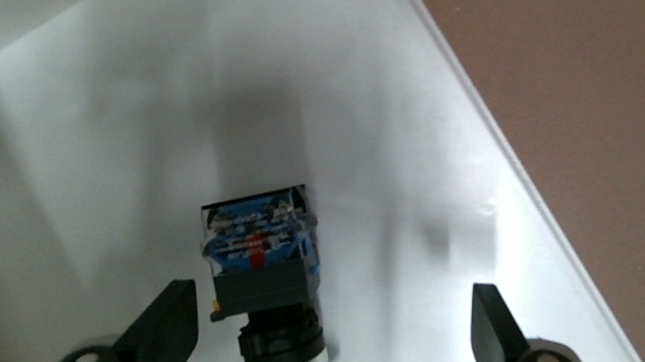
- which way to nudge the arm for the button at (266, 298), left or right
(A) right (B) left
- B
